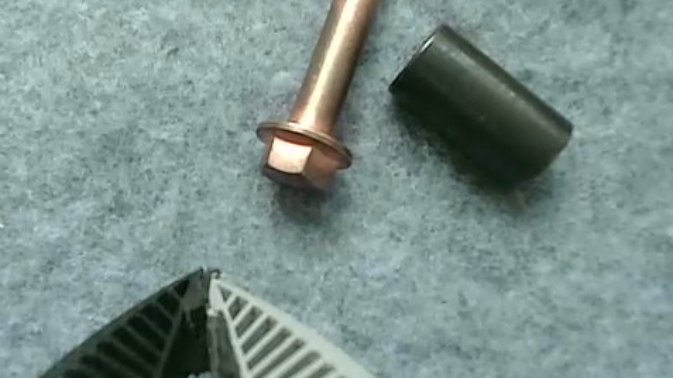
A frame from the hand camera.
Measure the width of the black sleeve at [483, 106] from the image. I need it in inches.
0.7in
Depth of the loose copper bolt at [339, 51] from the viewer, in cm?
13.4cm
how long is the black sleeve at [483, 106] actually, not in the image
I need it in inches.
1.4in
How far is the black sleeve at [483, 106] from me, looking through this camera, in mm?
127mm
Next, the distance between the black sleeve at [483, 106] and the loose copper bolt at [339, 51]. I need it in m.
0.031m
